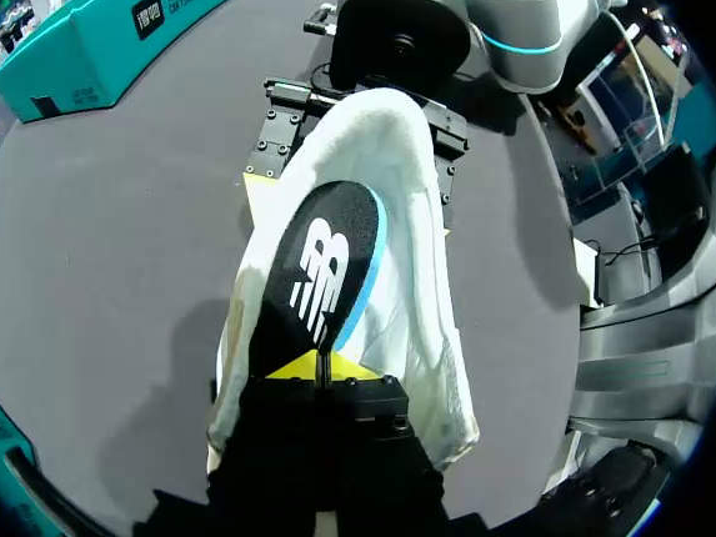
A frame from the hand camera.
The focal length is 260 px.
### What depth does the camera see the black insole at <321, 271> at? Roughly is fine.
11 centimeters

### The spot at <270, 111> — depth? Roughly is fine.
13 centimeters

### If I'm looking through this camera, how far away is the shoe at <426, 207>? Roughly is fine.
10 centimeters

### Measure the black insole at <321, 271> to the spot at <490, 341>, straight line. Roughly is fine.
18 centimeters

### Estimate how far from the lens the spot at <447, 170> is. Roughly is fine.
15 centimeters

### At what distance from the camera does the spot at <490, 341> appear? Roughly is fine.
21 centimeters

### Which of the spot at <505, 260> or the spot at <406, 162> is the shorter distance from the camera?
The spot at <406, 162>

